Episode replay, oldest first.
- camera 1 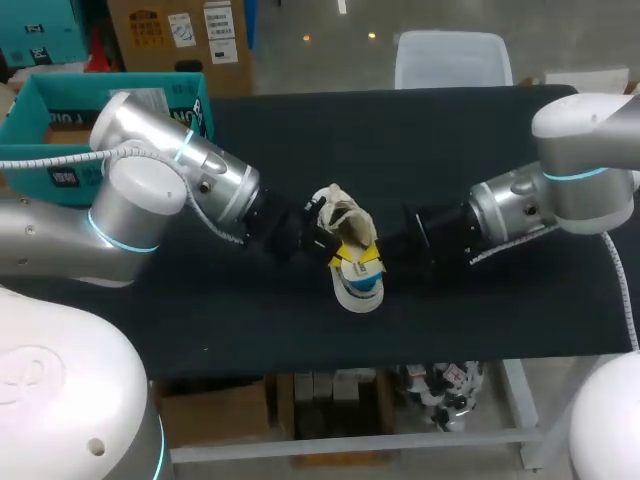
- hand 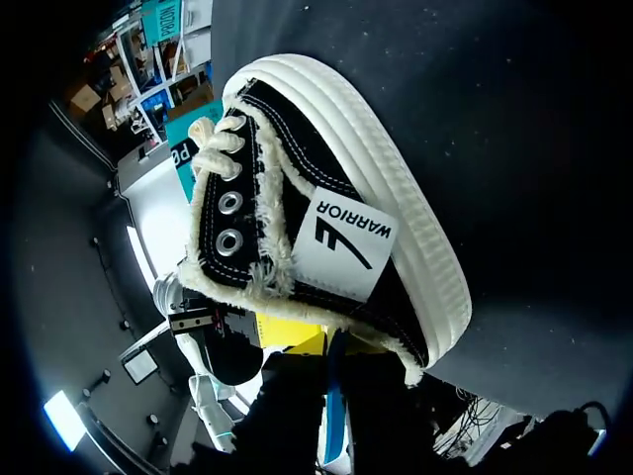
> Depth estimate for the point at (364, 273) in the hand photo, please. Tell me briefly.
Roughly 7.9 centimeters from the viewpoint.
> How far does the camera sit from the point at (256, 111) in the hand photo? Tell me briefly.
Roughly 8.9 centimeters from the viewpoint.
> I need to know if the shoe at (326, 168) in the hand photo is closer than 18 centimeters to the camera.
yes
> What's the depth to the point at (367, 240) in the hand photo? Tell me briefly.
7.8 centimeters or so.
